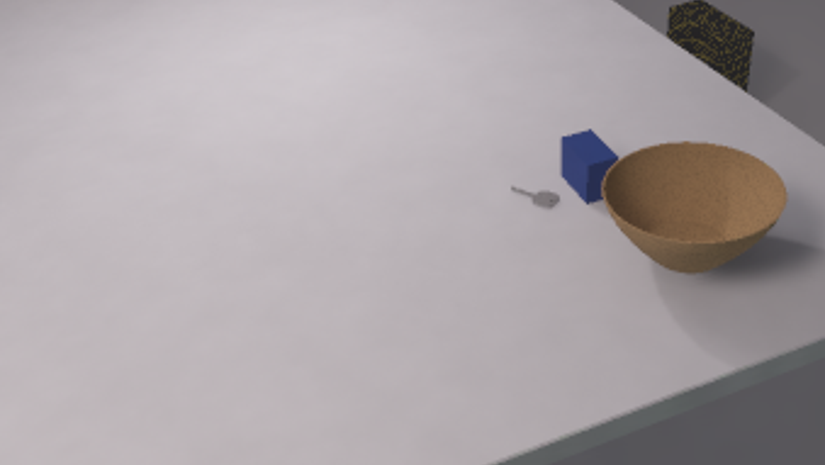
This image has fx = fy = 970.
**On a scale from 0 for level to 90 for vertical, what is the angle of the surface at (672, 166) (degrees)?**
61 deg.

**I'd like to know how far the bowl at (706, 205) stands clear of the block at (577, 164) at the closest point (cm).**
4.0 cm.

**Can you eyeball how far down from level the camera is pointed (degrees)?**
36 deg.

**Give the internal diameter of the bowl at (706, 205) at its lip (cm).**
17.5 cm.

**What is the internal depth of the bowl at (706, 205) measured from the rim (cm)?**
7.0 cm.

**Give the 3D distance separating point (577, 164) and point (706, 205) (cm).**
14.8 cm.

